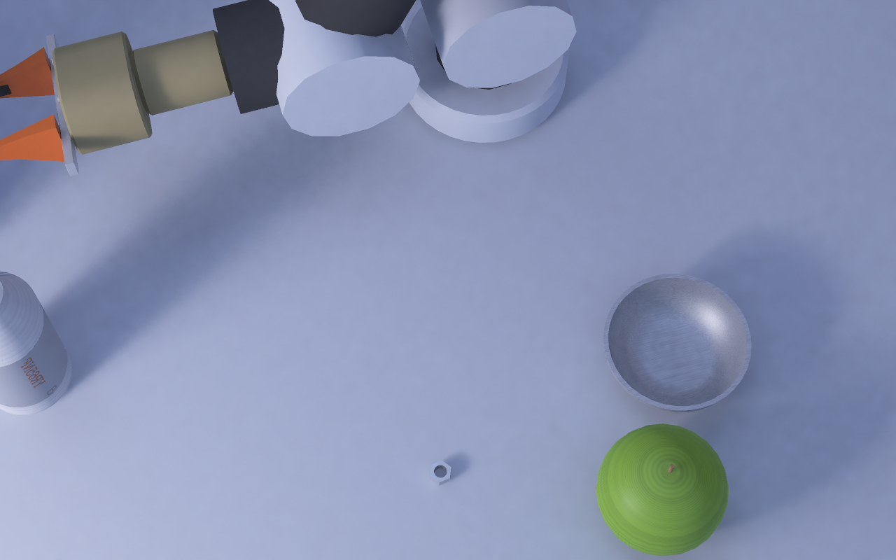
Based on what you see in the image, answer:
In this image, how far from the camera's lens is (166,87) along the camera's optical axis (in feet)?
3.37

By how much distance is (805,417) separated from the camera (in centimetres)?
106.0

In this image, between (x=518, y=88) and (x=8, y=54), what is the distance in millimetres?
370

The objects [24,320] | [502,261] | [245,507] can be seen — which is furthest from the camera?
[502,261]

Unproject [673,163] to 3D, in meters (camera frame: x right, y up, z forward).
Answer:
(0.158, 0.082, 1.137)

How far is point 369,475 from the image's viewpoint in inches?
41.02

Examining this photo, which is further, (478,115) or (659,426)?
(478,115)

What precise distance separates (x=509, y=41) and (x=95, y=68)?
10.33 inches

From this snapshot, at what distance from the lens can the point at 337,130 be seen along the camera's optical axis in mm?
1067

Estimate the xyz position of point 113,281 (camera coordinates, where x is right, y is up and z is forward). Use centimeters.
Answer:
(-22.6, -0.1, 109.7)

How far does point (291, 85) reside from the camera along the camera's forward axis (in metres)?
1.01

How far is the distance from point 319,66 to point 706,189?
0.979ft

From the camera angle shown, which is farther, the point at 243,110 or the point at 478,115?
the point at 478,115

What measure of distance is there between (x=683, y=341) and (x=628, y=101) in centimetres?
18.9

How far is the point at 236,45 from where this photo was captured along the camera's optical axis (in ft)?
3.33

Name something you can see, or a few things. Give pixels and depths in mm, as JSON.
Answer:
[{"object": "nut", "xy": [440, 479], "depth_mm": 1034}]

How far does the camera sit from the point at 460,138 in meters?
1.14

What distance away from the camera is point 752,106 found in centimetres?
115.7
